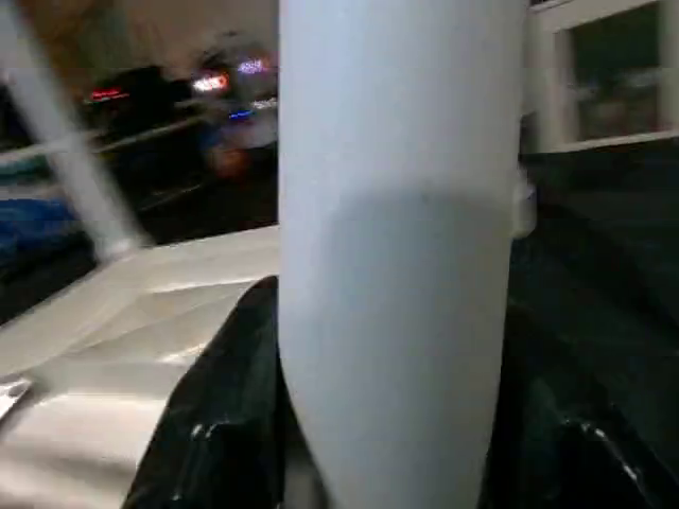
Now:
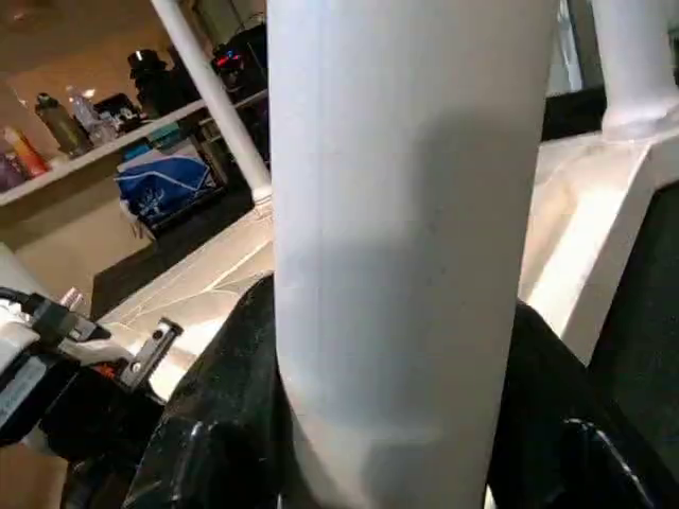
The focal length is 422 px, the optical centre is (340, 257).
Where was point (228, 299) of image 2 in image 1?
[73, 372]
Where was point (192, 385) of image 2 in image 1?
on the gripper
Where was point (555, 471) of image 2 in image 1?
on the gripper
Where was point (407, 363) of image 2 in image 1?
out of view
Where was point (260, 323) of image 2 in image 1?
on the gripper
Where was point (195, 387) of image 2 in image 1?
on the gripper
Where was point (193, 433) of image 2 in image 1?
on the gripper
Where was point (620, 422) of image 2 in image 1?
on the gripper
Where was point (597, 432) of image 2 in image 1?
on the gripper
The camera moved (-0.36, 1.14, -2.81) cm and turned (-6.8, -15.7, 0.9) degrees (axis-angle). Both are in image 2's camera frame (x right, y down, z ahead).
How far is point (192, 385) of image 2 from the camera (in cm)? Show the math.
In image 1: it moves with the camera, so can't triangulate
Estimated depth: about 6.8 cm
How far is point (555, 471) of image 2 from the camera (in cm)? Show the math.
In image 1: it moves with the camera, so can't triangulate
Estimated depth: about 6.5 cm
